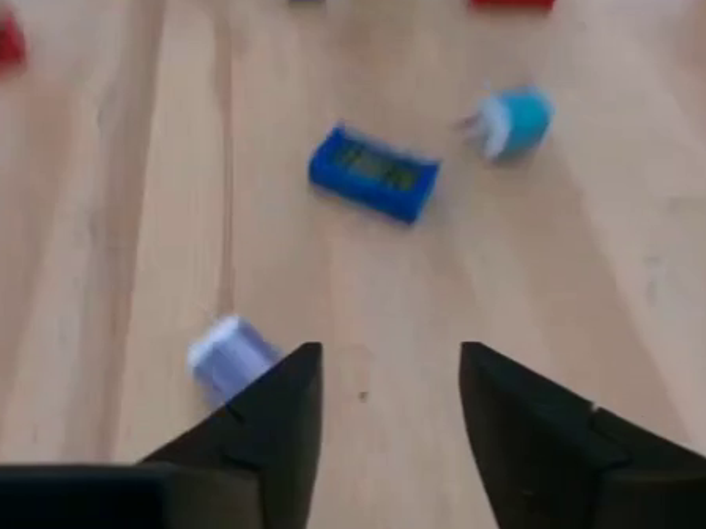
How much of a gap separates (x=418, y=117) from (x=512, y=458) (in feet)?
0.858

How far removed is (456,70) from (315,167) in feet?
0.450

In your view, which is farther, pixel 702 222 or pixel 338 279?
pixel 702 222

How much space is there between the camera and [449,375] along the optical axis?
0.222 m

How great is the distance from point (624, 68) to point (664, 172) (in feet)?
0.311

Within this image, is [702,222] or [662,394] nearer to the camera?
[662,394]

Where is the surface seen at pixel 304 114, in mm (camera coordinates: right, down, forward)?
(-29, -90, 309)

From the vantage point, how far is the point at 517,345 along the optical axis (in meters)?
0.231

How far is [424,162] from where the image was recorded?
0.270m

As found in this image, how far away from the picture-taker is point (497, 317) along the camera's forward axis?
23.9 centimetres

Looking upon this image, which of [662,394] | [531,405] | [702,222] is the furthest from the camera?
[702,222]

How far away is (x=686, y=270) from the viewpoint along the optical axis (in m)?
0.258

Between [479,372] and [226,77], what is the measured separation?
0.947 feet

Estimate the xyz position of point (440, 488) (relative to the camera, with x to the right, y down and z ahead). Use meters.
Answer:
(0.034, 0.087, 0.196)

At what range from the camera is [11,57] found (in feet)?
1.035

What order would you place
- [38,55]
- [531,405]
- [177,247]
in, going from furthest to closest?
[38,55], [177,247], [531,405]

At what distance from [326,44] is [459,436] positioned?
0.875ft

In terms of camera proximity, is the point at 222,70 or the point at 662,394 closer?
the point at 662,394

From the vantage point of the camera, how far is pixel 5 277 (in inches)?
9.31

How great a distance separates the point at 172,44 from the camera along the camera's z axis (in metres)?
0.340

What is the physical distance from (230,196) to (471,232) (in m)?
0.128

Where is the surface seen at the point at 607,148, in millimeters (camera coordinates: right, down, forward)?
(149, -68, 304)

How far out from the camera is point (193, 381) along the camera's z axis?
0.702 feet
